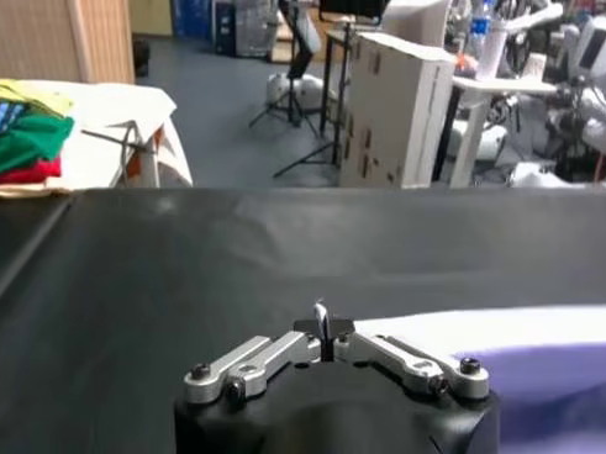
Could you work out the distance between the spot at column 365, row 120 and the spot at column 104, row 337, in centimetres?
151.6 centimetres
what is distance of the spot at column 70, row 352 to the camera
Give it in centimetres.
The spot at column 70, row 352 sits about 32.0 centimetres away.
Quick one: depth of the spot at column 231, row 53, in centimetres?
I'd say 586.7 centimetres.
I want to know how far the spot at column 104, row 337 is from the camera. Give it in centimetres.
That's 33.4 centimetres.
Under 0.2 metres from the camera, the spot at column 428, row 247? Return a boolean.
False
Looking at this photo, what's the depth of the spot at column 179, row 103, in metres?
It's 3.662 metres away.
